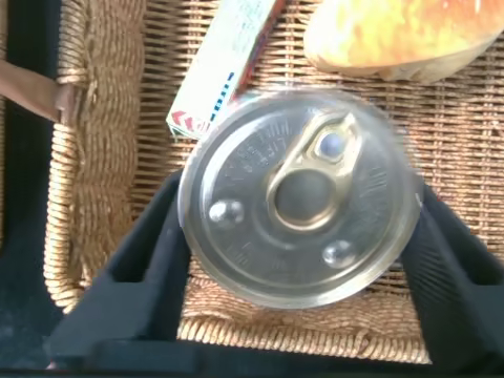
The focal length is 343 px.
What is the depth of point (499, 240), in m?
0.195
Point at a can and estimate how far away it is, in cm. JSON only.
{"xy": [298, 196], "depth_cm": 9.3}
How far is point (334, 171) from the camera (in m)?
0.092
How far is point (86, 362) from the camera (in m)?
0.063
